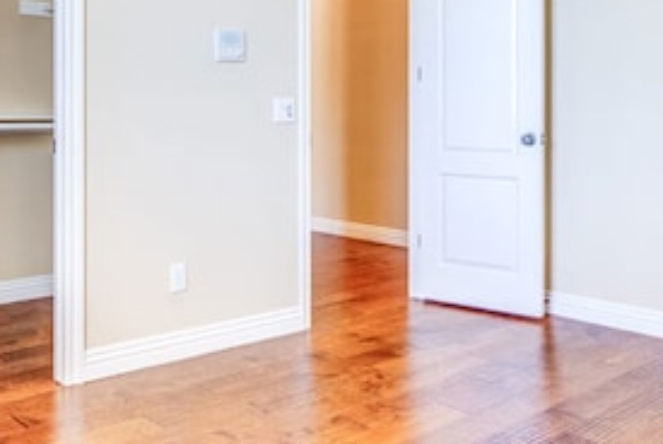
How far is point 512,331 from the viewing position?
3.83 meters

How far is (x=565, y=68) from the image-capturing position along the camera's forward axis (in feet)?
12.8

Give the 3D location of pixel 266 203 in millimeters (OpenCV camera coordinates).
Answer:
(-282, -94, 3840)

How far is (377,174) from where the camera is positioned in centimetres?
634

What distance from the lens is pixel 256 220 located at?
12.6ft

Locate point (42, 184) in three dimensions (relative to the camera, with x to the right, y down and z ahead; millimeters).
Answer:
(-1560, -233, 4812)

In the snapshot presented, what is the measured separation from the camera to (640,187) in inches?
143

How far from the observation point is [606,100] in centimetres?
372

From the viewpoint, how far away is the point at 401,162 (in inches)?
241

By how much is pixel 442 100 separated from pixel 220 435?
216 cm

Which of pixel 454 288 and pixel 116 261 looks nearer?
pixel 116 261

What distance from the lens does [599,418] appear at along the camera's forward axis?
2.75 metres

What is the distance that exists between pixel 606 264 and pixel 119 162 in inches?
88.9

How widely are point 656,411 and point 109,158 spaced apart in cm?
229

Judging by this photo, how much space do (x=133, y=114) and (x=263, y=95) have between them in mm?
600

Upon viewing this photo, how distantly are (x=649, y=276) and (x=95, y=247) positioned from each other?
2.41 metres

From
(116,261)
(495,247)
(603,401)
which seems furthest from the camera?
(495,247)

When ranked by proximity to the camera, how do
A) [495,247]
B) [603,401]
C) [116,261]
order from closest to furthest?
[603,401] < [116,261] < [495,247]

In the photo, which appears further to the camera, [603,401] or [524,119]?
[524,119]

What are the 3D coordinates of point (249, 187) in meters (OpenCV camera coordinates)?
(-0.35, -0.17, 3.78)

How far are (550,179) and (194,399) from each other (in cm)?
200

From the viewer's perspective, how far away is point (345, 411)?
2.95m
